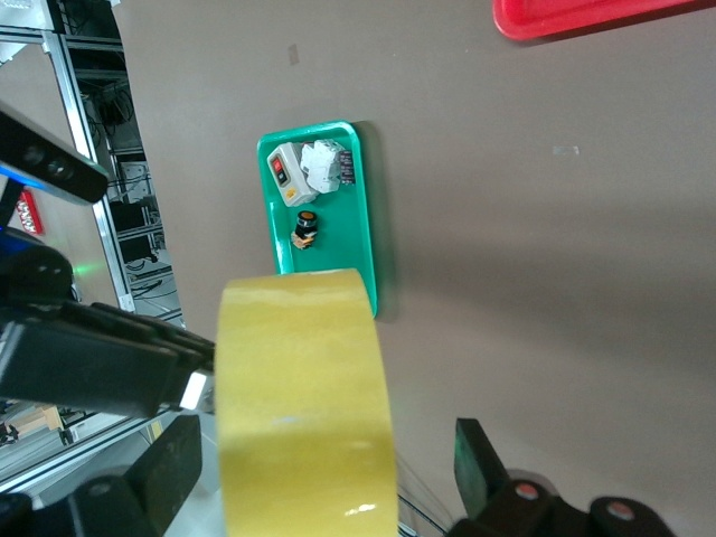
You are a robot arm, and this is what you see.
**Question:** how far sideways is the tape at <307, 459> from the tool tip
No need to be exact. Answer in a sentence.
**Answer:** Centering the tool tip on the tape at <307, 459> calls for a sideways translation of 4 mm left.

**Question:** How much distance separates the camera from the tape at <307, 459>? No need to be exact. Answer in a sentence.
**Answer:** The camera sees the tape at <307, 459> at a depth of 119 mm.

